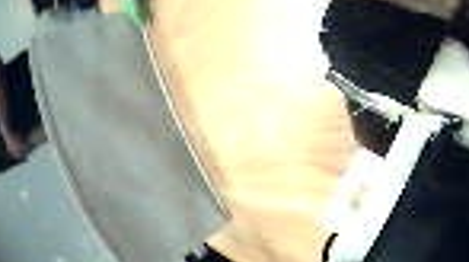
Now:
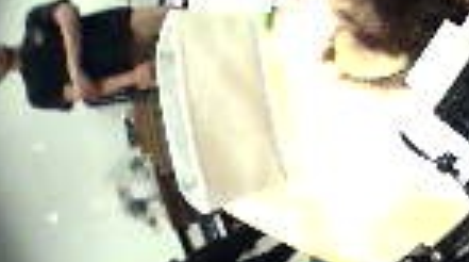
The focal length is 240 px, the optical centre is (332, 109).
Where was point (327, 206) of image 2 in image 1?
[283, 255]
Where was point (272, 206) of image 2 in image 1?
[230, 248]
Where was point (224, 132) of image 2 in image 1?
[122, 186]
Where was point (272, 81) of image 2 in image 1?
[172, 94]
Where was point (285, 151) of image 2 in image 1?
[216, 186]
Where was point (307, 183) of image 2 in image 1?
[252, 226]
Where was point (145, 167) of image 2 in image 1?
hidden
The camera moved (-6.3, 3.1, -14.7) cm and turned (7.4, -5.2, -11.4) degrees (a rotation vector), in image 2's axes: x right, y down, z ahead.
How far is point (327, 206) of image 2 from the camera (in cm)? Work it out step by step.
Same point in image 1: (283, 255)
Lens distortion: too large to triangulate
Depth by eye ≈ 38.7 cm
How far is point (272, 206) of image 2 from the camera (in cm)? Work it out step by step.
Same point in image 1: (230, 248)
Lens distortion: too large to triangulate
Depth by eye ≈ 51.8 cm
